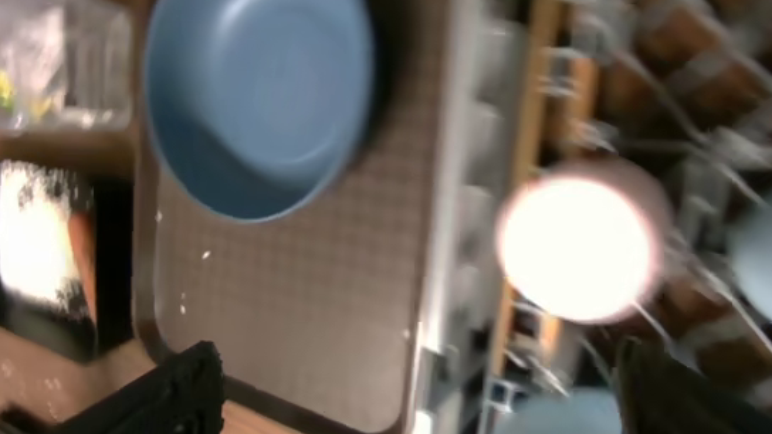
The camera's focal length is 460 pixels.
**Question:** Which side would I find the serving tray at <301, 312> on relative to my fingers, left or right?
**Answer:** left

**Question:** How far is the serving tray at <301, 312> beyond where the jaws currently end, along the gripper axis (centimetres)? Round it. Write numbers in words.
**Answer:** twenty-three centimetres

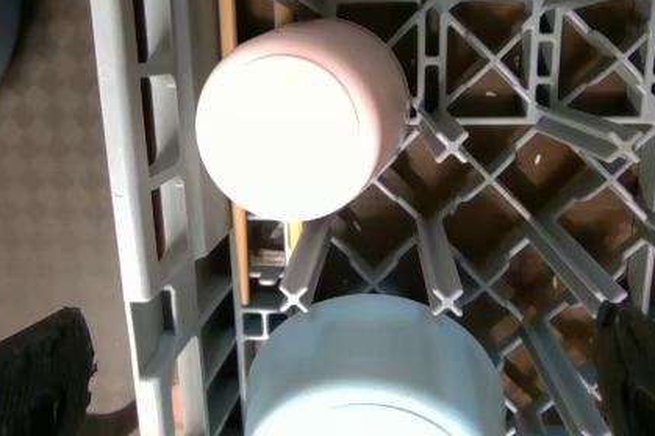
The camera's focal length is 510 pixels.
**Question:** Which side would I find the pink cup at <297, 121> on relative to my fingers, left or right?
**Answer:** left

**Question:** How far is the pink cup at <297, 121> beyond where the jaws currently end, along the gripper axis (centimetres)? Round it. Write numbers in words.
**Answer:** seven centimetres

